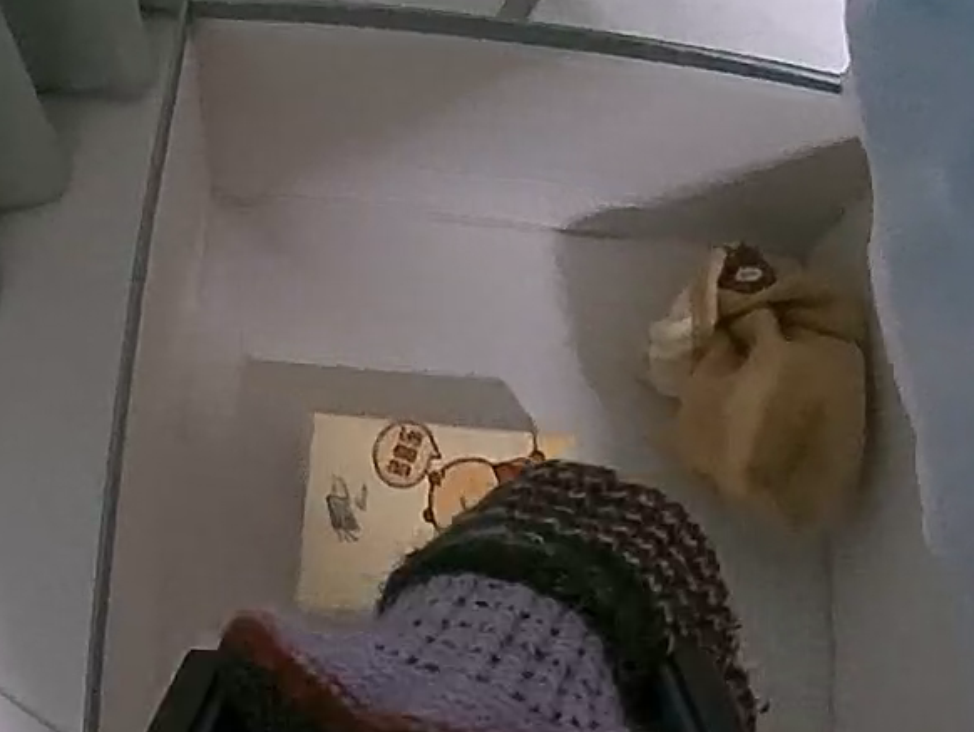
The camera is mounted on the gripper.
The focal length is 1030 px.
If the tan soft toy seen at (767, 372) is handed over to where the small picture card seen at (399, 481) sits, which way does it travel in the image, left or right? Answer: left
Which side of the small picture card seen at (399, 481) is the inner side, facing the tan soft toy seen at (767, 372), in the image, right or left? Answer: right
